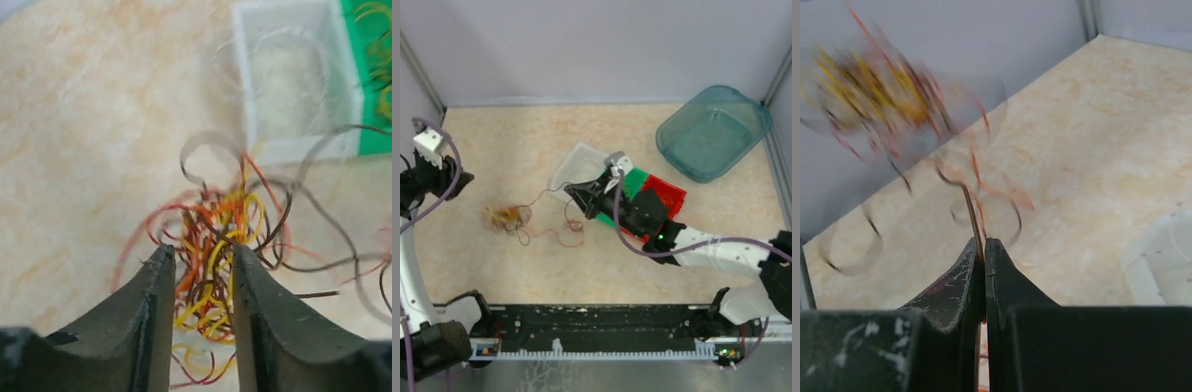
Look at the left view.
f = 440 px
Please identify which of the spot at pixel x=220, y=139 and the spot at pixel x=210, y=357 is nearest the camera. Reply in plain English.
The spot at pixel x=210, y=357 is closer.
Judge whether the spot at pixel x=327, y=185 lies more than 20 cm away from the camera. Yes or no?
Yes
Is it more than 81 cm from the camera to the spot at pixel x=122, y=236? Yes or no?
No
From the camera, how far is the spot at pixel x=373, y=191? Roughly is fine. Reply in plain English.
Its depth is about 49 cm.
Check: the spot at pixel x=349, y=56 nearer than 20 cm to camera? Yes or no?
No
